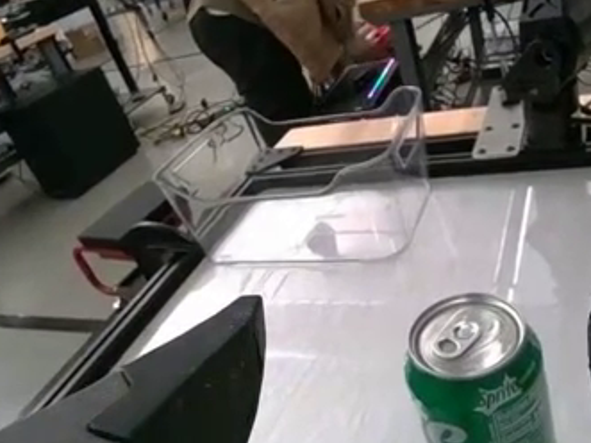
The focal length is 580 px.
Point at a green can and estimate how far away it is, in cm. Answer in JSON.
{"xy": [481, 411], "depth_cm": 25.0}
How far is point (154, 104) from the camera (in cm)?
496.9
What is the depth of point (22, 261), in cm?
308.9
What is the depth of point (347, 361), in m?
0.456
